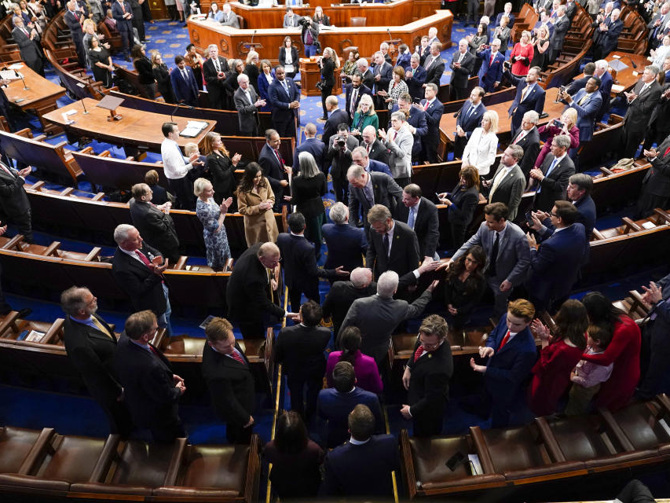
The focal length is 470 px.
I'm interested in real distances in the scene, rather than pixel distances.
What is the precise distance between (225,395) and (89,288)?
103 inches

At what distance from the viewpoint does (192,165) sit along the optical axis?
17.9 ft

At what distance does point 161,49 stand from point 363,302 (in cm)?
1292

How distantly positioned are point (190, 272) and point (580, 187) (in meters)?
3.49

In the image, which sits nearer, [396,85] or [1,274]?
[1,274]

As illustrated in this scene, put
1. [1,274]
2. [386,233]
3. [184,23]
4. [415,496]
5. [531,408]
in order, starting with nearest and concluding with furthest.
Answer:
[415,496]
[531,408]
[386,233]
[1,274]
[184,23]

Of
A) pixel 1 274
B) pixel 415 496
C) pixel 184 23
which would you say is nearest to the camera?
pixel 415 496

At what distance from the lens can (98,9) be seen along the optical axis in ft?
42.2

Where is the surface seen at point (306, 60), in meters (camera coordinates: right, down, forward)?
(-0.61, -4.15, 10.28)

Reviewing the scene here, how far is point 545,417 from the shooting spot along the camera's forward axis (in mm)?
3113

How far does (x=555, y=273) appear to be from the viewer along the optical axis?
391cm

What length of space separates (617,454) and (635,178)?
422 centimetres

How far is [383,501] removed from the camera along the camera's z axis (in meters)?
2.52

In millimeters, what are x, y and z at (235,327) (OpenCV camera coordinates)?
(-1028, 782, 4882)

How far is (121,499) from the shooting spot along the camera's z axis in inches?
105

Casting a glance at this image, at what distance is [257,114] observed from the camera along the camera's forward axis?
7769 millimetres

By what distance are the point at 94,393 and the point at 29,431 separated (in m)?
0.49

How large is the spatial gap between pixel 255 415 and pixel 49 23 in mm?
12536

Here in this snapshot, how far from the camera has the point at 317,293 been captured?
442 cm

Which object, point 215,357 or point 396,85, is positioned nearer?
point 215,357

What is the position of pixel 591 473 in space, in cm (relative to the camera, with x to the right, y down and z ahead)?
(146, 126, 265)

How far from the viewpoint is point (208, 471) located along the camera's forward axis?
297cm
